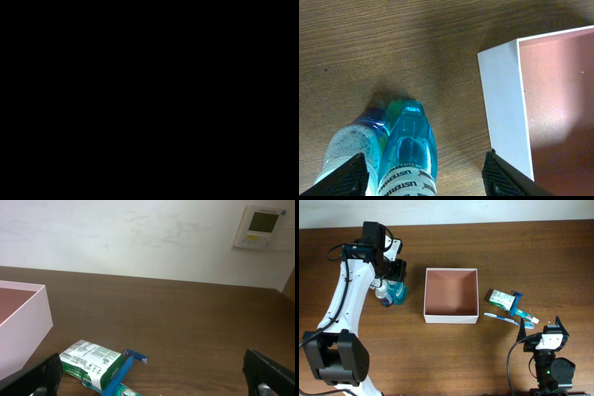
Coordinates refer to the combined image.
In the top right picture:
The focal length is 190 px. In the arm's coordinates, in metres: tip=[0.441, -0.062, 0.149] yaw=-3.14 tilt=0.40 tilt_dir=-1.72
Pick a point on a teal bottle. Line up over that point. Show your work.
Teal bottle: at (409, 154)
Going straight down, the gripper lands at: (423, 149)
Offset right in the picture ≈ -0.009 m
Offset up in the picture ≈ -0.001 m
Picture right, in the arm's axes = (cos(yaw), sin(yaw)) = (cos(-3.14), sin(-3.14)) = (-1.000, -0.002)
Picture up, in the arm's axes = (-sin(yaw), cos(yaw)) = (0.002, -1.000)
Move = offset right × picture right + offset up × picture up = -0.009 × (-1.000, -0.002) + (-0.001) × (0.002, -1.000) = (0.009, 0.001) m
New position = tip + move = (0.441, -0.062) + (0.009, 0.001) = (0.450, -0.061) m
Length of the move = √(0.009² + 0.001²) = 0.009 m
Already lined up (within 0.02 m)? 0.009 < 0.02, so yes
